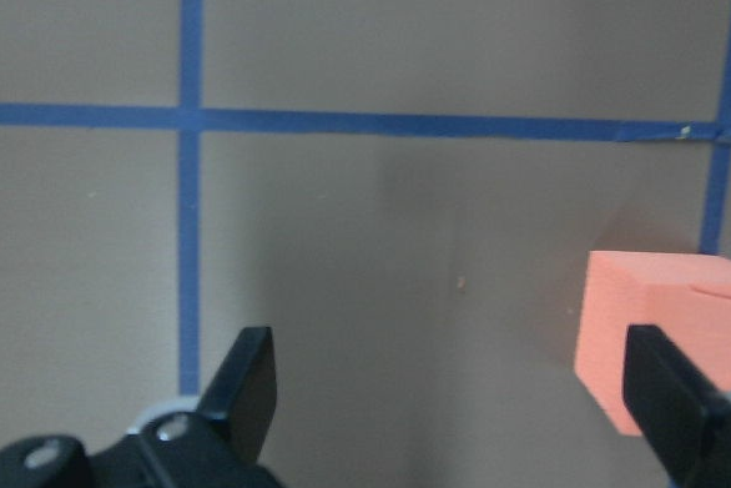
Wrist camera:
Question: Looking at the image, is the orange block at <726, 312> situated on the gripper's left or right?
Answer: right

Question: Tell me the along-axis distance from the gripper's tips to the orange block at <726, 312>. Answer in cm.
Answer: 5.7 cm

